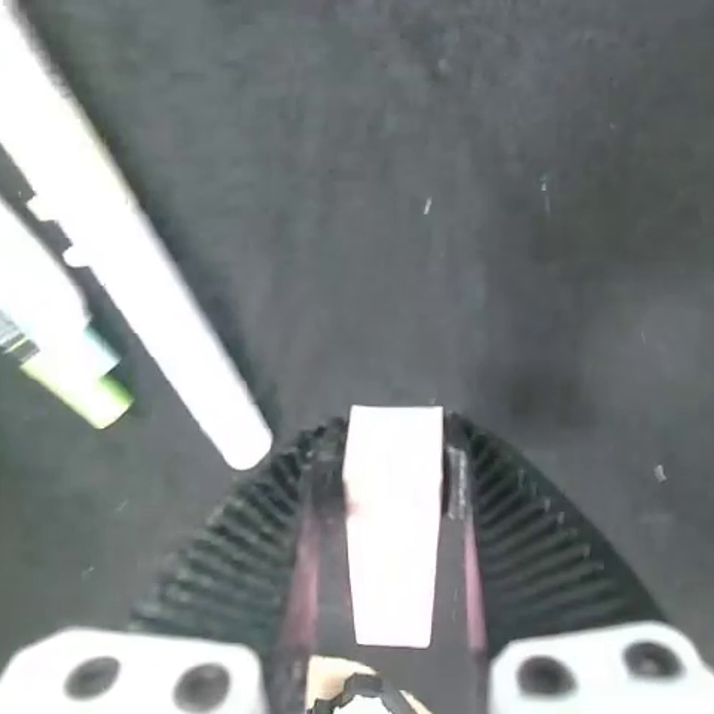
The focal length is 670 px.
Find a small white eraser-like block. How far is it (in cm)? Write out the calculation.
Position in the image: (393, 534)
Opposite edges: (347, 526), (438, 528)
Size in pixels = √((438 - 347)² + (528 - 526)²) = 91 px
Physical size ≈ 1.7 cm
Distance from the camera = focal length · physical size / size in pixels = 670 · 1.7 / 91 = 12.5 cm
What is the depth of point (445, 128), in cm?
13.4
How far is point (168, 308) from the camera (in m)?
0.163
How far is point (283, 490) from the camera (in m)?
0.109
